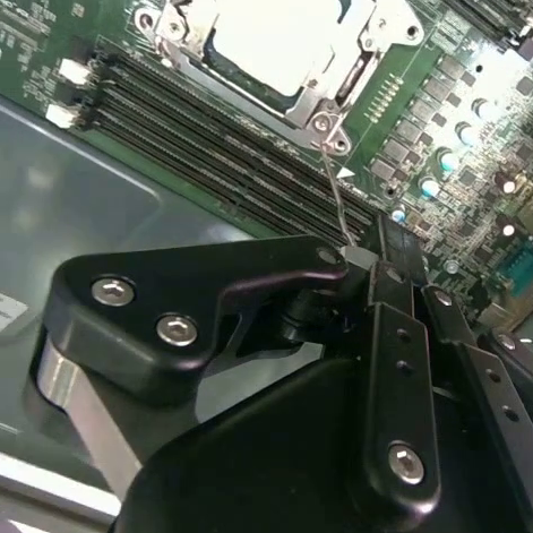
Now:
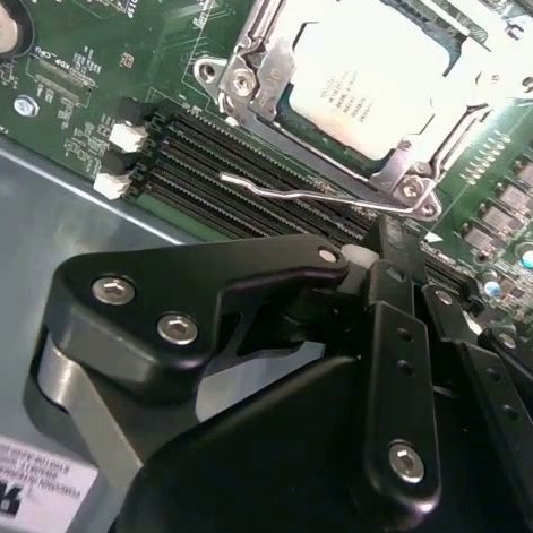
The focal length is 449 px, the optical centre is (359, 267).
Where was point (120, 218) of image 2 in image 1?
[73, 153]
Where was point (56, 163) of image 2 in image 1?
[15, 103]
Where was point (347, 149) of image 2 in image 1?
[265, 88]
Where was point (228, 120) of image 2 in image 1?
[163, 62]
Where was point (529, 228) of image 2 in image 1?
[427, 162]
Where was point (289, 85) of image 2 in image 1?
[212, 30]
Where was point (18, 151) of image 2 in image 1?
out of view
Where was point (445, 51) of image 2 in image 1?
[337, 1]
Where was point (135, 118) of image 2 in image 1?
[82, 55]
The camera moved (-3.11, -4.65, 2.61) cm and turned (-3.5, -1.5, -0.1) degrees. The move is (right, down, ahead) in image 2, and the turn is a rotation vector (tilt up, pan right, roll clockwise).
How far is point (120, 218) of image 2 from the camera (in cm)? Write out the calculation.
In image 1: (73, 153)
Lens distortion: small
Without the rotation = (73, 153) rotated by (3.5, 1.5, 0.1) degrees = (85, 125)
Disparity in y = 125 - 218 = -93 px
Pixels from centre = 125 - 267 = -142 px
Depth = (focal length * move down - pixels from centre * move ahead) / disparity = (449 * (-4.65) - (-142) * 2.61) / (-93) = (-2087.85 - (-370.62)) / (-93) = -1717.23 / (-93) = 18.5 cm
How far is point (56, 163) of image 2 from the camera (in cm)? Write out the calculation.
In image 1: (15, 103)
Lens distortion: small
Without the rotation = (15, 103) rotated by (3.5, 1.5, 0.1) degrees = (26, 74)
Disparity in y = 74 - 163 = -89 px
Pixels from centre = 74 - 267 = -193 px
Depth = (focal length * move down - pixels from centre * move ahead) / disparity = (449 * (-4.65) - (-193) * 2.61) / (-89) = (-2087.85 - (-503.73)) / (-89) = -1584.12 / (-89) = 17.8 cm
